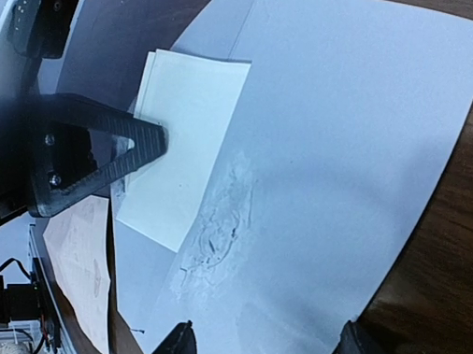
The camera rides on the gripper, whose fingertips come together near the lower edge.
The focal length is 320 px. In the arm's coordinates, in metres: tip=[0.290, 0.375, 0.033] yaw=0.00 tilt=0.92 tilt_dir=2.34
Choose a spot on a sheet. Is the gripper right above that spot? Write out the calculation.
Sheet: at (188, 93)
Where the gripper would land: (299, 329)
Offset right in the image ≈ -0.055 m
Offset up in the image ≈ 0.105 m
Image right, in the arm's axes = (cos(yaw), sin(yaw)) = (cos(0.00), sin(0.00)) = (1.000, 0.000)
Image up, in the arm's axes = (-sin(yaw), cos(yaw)) = (0.000, 1.000)
Move = offset right * image right + offset up * image up = -0.055 * (1.000, 0.000) + 0.105 * (0.000, 1.000) = (-0.055, 0.105) m
Target = tip + move = (0.290, 0.375) + (-0.055, 0.105) = (0.235, 0.480) m
Distance to move = sqrt((-0.055)^2 + 0.105^2) = 0.119 m
Lined up (within 0.02 m)? 0.119 >= 0.02, so no
